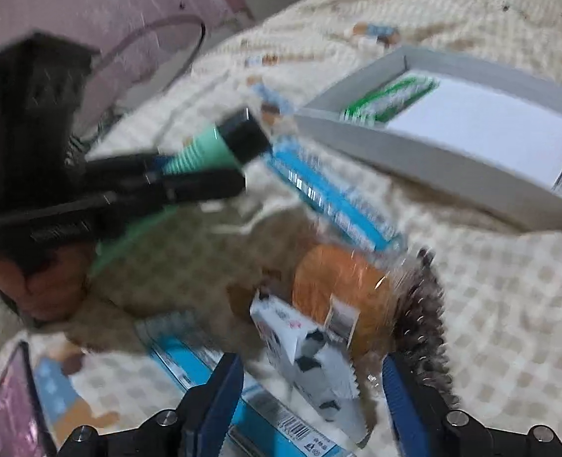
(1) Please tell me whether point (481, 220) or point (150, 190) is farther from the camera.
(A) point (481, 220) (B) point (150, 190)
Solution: A
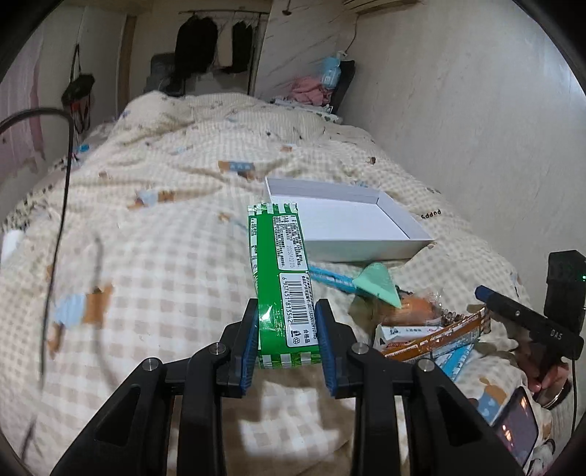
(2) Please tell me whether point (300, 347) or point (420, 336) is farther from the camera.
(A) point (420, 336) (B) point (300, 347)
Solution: A
